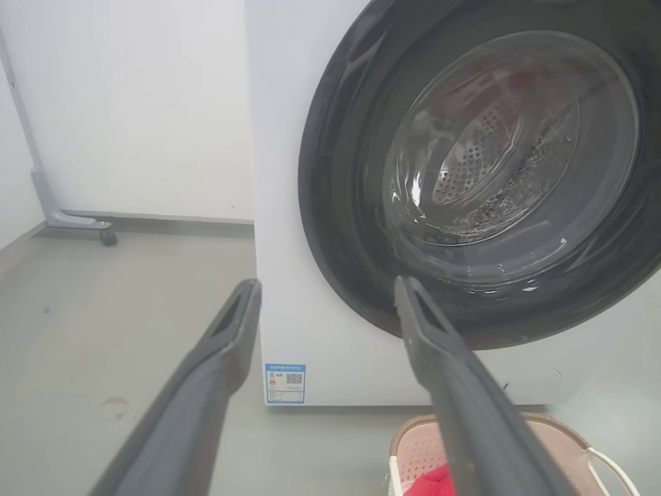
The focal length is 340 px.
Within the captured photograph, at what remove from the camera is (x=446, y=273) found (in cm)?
45.4

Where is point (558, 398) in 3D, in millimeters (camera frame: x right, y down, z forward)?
(447, 295, 634)

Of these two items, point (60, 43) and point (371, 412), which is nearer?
point (371, 412)

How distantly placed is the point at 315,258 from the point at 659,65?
1.282ft

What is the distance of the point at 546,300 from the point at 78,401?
2.691 ft

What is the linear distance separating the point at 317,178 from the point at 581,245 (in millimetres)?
347

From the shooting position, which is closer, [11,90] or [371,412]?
[371,412]

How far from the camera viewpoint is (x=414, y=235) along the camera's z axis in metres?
0.438

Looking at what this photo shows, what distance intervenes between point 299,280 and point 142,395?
1.433 ft

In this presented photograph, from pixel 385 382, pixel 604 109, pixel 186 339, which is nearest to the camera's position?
pixel 604 109

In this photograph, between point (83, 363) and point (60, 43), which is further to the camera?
point (60, 43)

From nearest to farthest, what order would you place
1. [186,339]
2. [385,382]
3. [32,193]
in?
1. [385,382]
2. [186,339]
3. [32,193]

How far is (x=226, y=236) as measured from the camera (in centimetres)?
121.3

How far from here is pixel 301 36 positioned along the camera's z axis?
0.325 m

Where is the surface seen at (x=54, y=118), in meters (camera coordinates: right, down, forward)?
(-0.807, -0.381, 0.981)

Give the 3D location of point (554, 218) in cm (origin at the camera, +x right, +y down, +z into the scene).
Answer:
(29.1, -3.9, 43.4)

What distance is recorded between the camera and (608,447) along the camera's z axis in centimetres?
59.1

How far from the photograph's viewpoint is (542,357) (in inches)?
22.16

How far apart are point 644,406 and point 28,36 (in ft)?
5.685

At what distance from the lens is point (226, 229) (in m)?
1.196

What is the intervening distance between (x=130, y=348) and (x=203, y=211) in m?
0.543

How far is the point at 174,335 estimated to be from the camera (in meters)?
0.784

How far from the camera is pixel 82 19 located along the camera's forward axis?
85.5 centimetres
